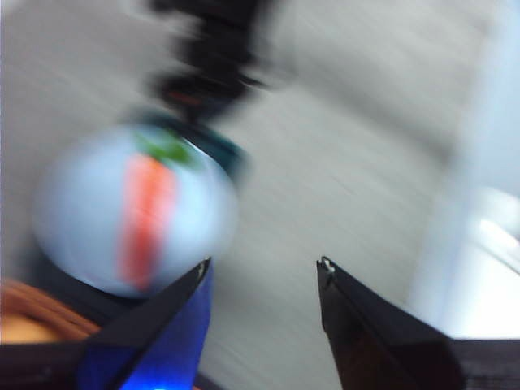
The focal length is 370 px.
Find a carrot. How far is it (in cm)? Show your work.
Position in the image: (150, 184)
Endpoints: (122, 220), (166, 224)
Size in the image = sqrt((166 - 122)^2 + (224 - 220)^2) = 44 px
True size ≈ 5.2 cm
Depth = focal length * true size / size in the image = 370 * 5.2 / 44 = 43.7 cm
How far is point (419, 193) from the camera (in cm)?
47.3
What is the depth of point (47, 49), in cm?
59.3
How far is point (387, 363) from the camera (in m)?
0.077
